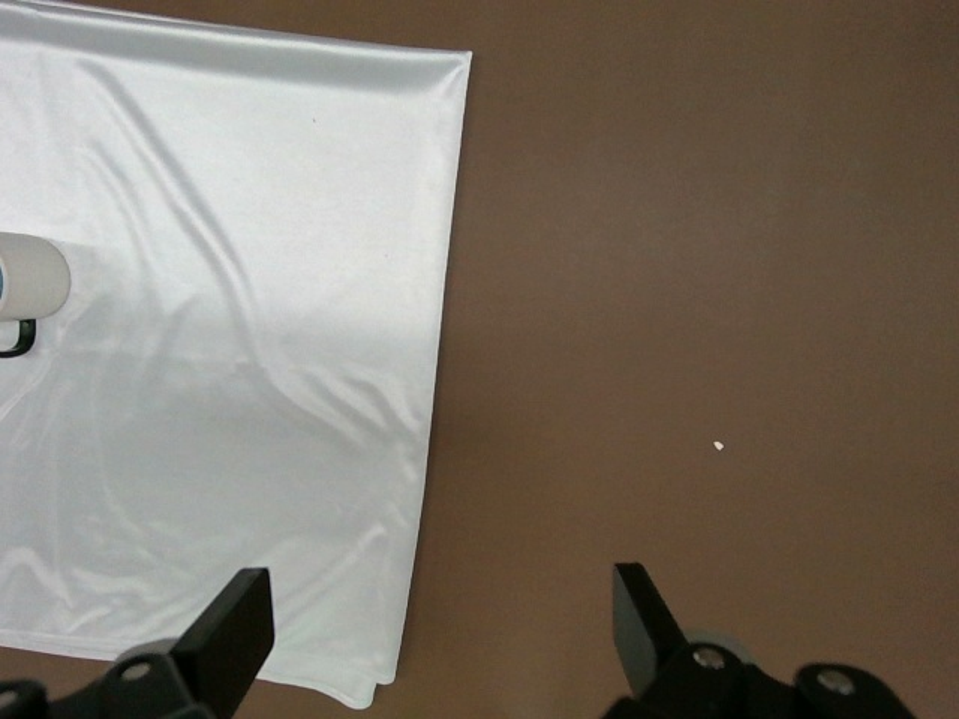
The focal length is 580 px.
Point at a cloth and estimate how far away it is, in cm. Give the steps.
Location: (218, 412)
Opposite edges: (38, 337), (434, 379)
Apparent size = √((434 - 38)² + (379 - 337)²) = 398 px
Real size ≈ 42.8 cm
Distance from the camera = focal length × real size / apparent size = 580 × 42.8 / 398 = 62.4 cm
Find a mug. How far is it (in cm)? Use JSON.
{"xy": [35, 270], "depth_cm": 56.0}
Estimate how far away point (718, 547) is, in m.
0.617
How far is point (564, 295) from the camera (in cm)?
58.4
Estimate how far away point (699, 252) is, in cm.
57.0
